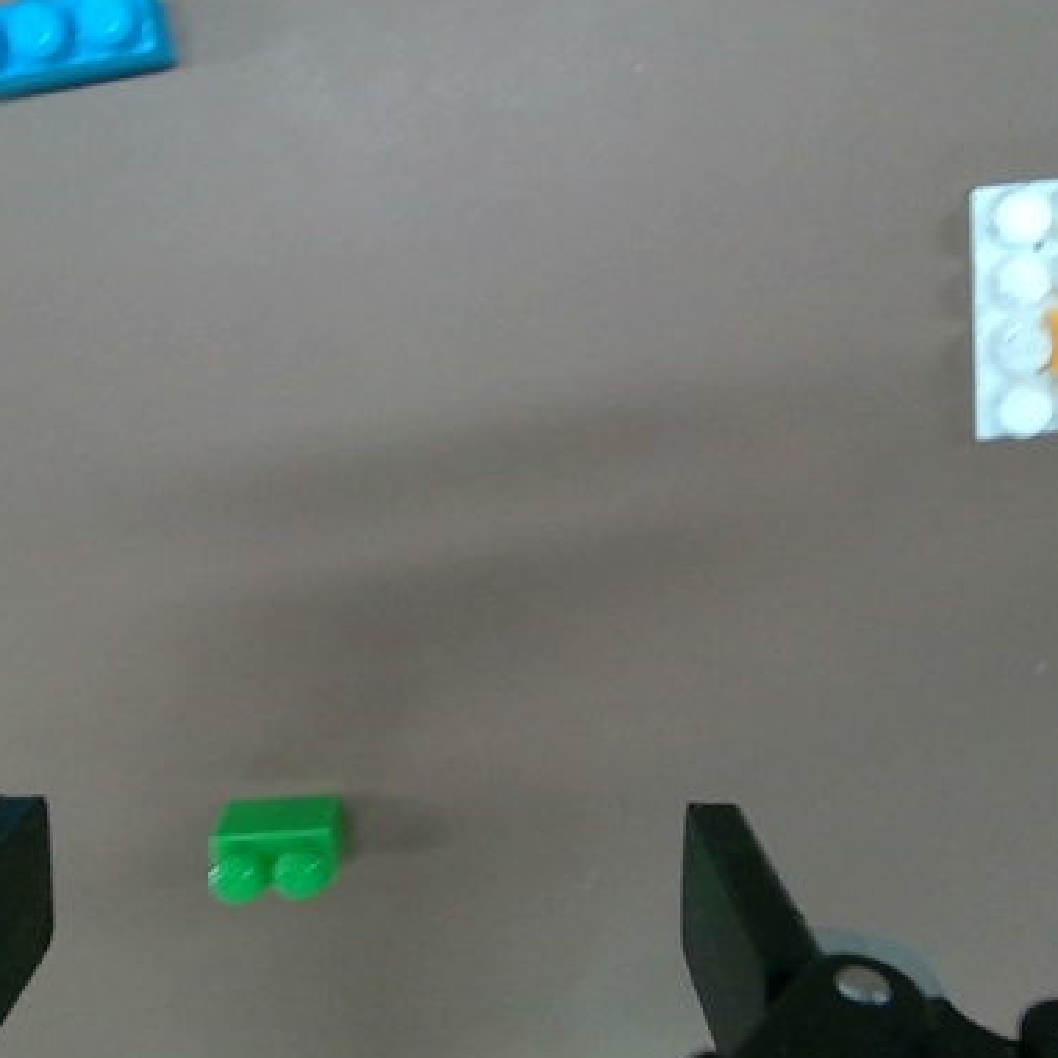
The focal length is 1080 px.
[request] open gripper how much for the green two-stud brick near (x=279, y=848)? Answer in millimeters. Answer in a sentence.
[reply] The real width of the green two-stud brick near (x=279, y=848) is roughly 70mm.
[request] Checking: how far is the green two-stud brick near (x=279, y=848) from my camera right now? Answer in millimeters. Answer in a sentence.
[reply] The picture puts the green two-stud brick near (x=279, y=848) at a depth of 556mm.
